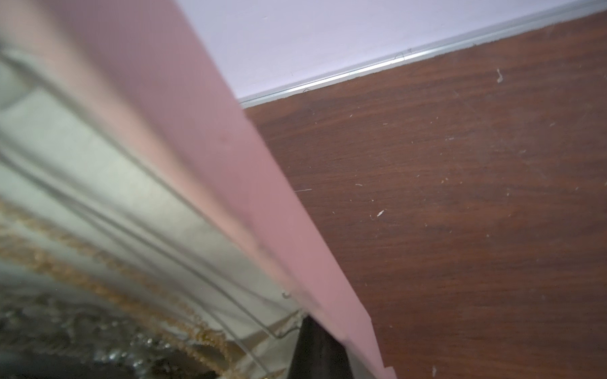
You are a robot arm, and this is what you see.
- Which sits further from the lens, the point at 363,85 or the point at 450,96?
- The point at 363,85, by depth.
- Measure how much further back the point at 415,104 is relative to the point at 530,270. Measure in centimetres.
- The point at 415,104 sits 10.9 cm further back.
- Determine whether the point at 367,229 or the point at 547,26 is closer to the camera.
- The point at 367,229 sits closer.
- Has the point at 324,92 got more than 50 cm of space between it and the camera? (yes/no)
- No
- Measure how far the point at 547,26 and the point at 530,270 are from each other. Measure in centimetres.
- Estimated: 29.4 cm.
